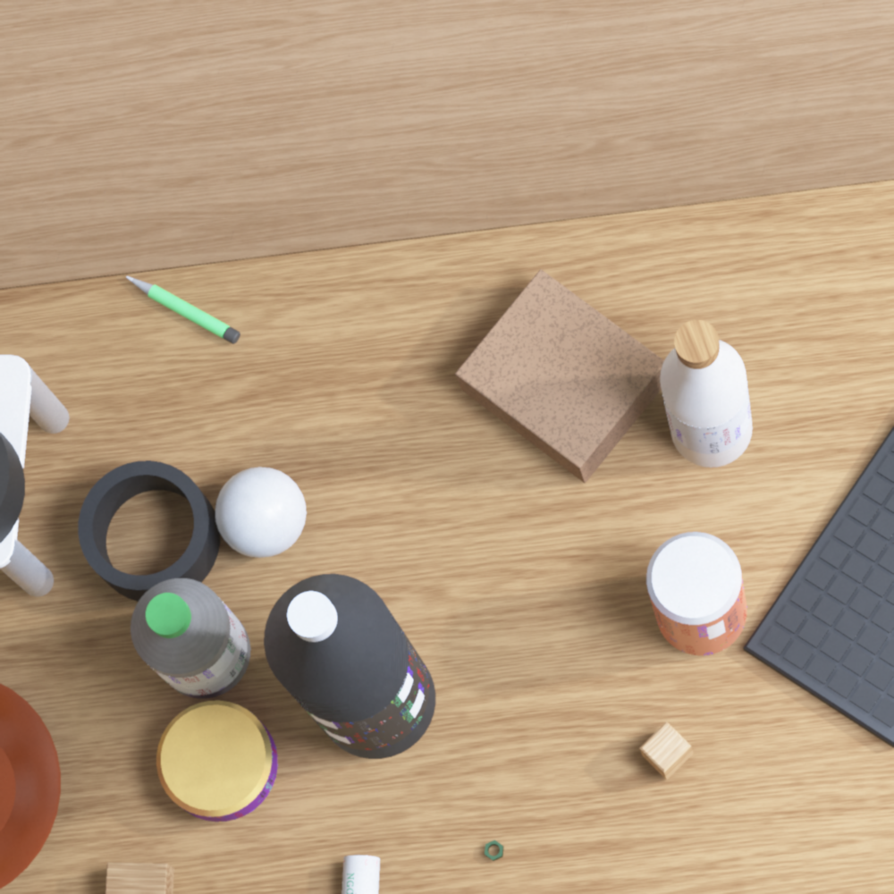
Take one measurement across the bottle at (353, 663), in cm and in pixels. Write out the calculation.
Physical span ≈ 8.6 cm
Opposite edges: (303, 708), (398, 625)
Span in the image = √((398 − 303)² + (708 − 625)²) = 126 px
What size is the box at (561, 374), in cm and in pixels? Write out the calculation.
Physical span ≈ 12.4 cm
Opposite edges: (495, 324), (630, 426)
Span in the image = √((630 − 495)² + (426 − 324)²) = 169 px
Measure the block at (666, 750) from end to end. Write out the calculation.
Physical span ≈ 2.9 cm
Opposite edges: (652, 765), (680, 736)
Span in the image = √((680 − 652)² + (765 − 736)²) = 40 px
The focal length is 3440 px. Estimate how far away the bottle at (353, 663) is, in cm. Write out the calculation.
Distance = focal length × physical span ÷ span in the image = 3440 × 8.6 ÷ 126 = 234.8 cm
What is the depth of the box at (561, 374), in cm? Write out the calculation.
Distance = focal length × physical span ÷ span in the image = 3440 × 12.4 ÷ 169 = 252.4 cm
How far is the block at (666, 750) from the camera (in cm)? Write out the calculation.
Distance = focal length × physical span ÷ span in the image = 3440 × 2.9 ÷ 40 = 249.4 cm
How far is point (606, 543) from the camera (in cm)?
252.9
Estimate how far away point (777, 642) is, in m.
2.479
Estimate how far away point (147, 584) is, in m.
2.513
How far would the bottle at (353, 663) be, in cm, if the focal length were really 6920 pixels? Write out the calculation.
Distance = focal length × physical span ÷ span in the image = 6920 × 8.6 ÷ 126 = 472.3 cm
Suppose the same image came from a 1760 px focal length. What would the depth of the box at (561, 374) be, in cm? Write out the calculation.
Distance = focal length × physical span ÷ span in the image = 1760 × 12.4 ÷ 169 = 129.1 cm
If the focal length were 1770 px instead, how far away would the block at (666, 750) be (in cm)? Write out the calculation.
Distance = focal length × physical span ÷ span in the image = 1770 × 2.9 ÷ 40 = 128.3 cm
